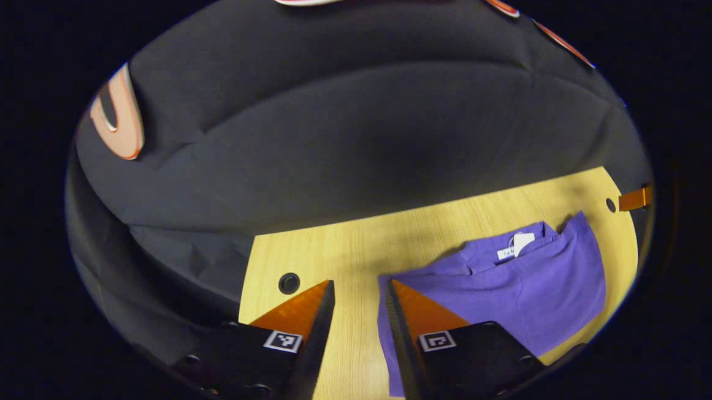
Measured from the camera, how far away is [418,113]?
0.173 m

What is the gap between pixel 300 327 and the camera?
0.075m

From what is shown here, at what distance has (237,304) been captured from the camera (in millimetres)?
618

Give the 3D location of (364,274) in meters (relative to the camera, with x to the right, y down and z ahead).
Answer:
(0.015, 0.147, 0.320)

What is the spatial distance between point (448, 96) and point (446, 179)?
0.163 metres

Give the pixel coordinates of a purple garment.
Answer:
[517, 288]

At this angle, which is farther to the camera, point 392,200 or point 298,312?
point 392,200

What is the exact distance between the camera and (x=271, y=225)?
40.0 centimetres

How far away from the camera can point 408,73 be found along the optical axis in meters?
0.132

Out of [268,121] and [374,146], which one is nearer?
[268,121]

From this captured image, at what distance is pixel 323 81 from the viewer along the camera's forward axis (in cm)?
13.8

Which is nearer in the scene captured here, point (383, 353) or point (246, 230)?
point (383, 353)

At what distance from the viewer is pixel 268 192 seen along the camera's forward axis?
0.285 metres

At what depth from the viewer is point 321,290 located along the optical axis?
4.96 inches

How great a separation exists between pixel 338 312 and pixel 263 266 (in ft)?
0.722

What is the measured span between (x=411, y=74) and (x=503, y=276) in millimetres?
337

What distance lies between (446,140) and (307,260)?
0.344 m

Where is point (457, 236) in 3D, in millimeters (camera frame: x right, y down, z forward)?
(181, 72, 311)
